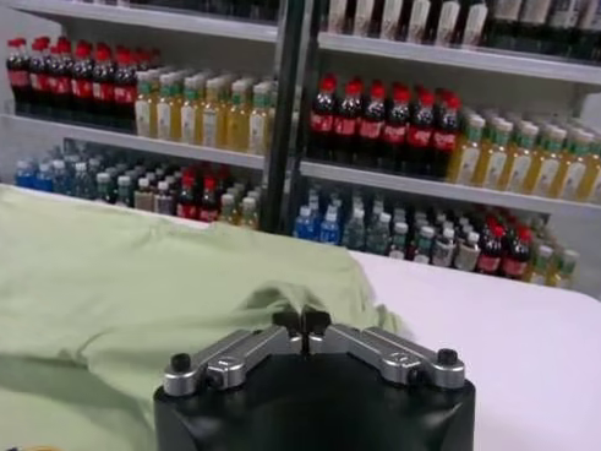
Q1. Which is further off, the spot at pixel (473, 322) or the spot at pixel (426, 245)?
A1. the spot at pixel (426, 245)

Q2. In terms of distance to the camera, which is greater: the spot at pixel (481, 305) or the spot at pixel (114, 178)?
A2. the spot at pixel (114, 178)

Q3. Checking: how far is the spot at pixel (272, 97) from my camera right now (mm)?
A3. ~1128 millimetres

